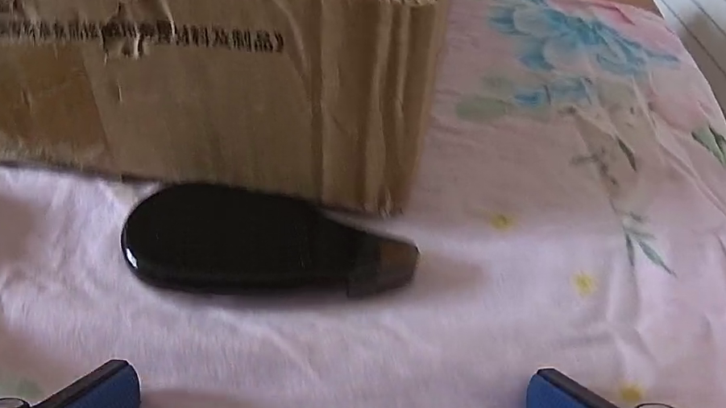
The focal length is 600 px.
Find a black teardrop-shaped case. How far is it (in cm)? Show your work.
Location: (192, 236)
Edges: (123, 231), (417, 256)
Size in the image = sqrt((417 - 123)^2 + (256 - 231)^2) = 295 px
Physical size: about 8.6 cm
Distance from the camera = focal length * physical size / size in the image = 600 * 8.6 / 295 = 17.5 cm
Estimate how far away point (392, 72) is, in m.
0.143
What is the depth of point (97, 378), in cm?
11.2
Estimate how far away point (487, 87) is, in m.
0.237
